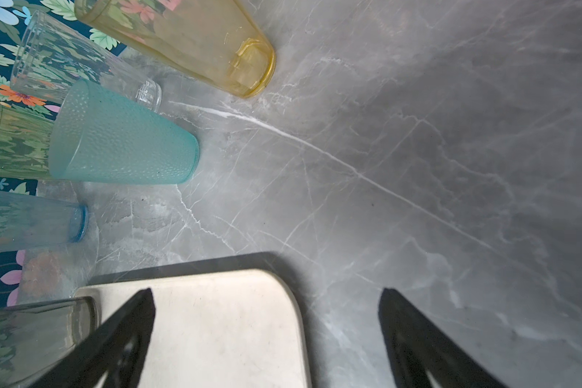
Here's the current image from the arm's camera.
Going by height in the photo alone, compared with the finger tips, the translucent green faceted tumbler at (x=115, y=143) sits higher.
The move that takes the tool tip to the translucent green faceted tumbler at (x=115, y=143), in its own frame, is 11.6 centimetres left, 1.1 centimetres up and 12.2 centimetres forward.
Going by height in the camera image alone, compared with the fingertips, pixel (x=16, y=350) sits lower.
